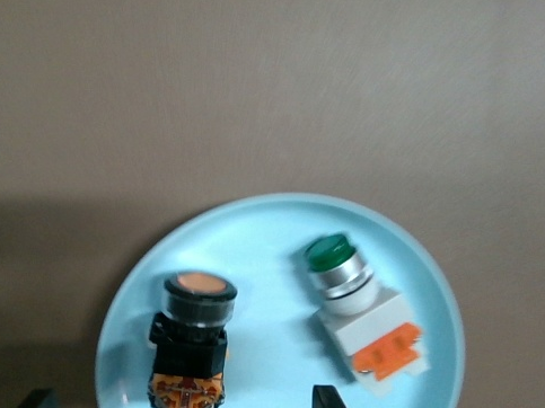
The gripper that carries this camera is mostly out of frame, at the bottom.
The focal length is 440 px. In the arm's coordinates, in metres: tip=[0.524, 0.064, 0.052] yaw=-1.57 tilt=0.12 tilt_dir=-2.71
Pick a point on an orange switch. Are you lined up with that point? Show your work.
Orange switch: at (192, 346)
Where the gripper would land: (188, 355)
Gap right in the image ≈ 0.002 m
Gap up in the image ≈ 0.004 m
Image right, in the arm's axes = (cos(yaw), sin(yaw)) = (cos(-1.57), sin(-1.57)) = (0.001, -1.000)
Image up, in the arm's axes = (-sin(yaw), cos(yaw)) = (1.000, 0.001)
Move = gap right × image right + gap up × image up = 0.002 × (0.001, -1.000) + 0.004 × (1.000, 0.001) = (0.004, -0.002) m
Goal = tip + move = (0.524, 0.064) + (0.004, -0.002) = (0.528, 0.062) m
Length of the move = √(0.004² + (-0.002)²) = 0.004 m
Lined up (within 0.02 m)? 0.004 < 0.02, so yes
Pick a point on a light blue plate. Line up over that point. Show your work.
Light blue plate: at (267, 239)
Where the gripper would land: (188, 355)
Gap right in the image ≈ 0.040 m
Gap up in the image ≈ 0.047 m
Image right, in the arm's axes = (cos(yaw), sin(yaw)) = (cos(-1.57), sin(-1.57)) = (0.001, -1.000)
Image up, in the arm's axes = (-sin(yaw), cos(yaw)) = (1.000, 0.001)
Move = gap right × image right + gap up × image up = 0.040 × (0.001, -1.000) + 0.047 × (1.000, 0.001) = (0.047, -0.040) m
Goal = tip + move = (0.524, 0.064) + (0.047, -0.040) = (0.571, 0.024) m
Length of the move = √(0.047² + (-0.040)²) = 0.062 m
Lined up already (within 0.02 m)? 0.062 ≥ 0.02, so no
